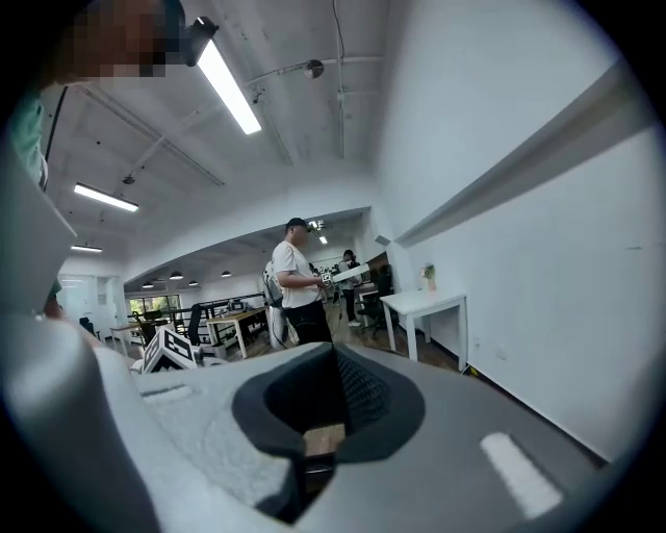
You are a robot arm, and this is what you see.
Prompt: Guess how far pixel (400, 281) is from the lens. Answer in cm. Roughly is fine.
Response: 227 cm

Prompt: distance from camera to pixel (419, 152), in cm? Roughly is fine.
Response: 109 cm

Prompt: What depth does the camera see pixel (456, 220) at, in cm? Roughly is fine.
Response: 110 cm

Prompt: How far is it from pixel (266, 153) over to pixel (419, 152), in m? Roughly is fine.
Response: 2.54 m

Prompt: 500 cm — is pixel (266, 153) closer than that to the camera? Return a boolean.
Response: true

